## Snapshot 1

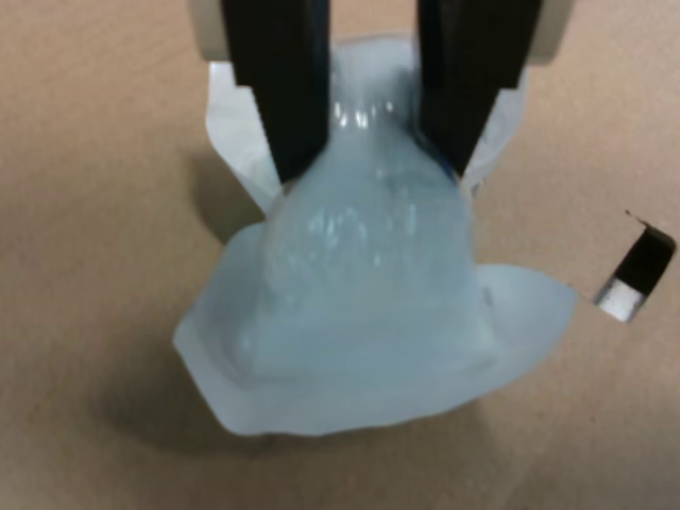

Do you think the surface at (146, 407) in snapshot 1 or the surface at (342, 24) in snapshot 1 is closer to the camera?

surface at (146, 407) in snapshot 1

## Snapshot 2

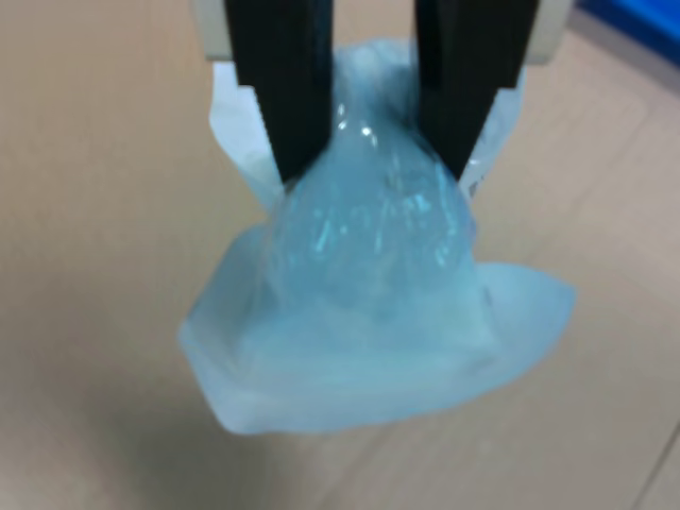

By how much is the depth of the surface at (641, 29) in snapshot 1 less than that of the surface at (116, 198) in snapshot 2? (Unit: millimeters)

58

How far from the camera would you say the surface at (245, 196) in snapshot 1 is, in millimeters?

140

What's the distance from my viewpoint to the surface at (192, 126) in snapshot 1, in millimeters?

152

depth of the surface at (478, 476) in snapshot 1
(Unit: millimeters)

105

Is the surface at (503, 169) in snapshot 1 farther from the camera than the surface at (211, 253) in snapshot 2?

No.

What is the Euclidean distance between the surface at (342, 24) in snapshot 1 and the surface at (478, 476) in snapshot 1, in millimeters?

127

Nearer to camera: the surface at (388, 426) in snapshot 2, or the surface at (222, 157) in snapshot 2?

surface at (388, 426) in snapshot 2

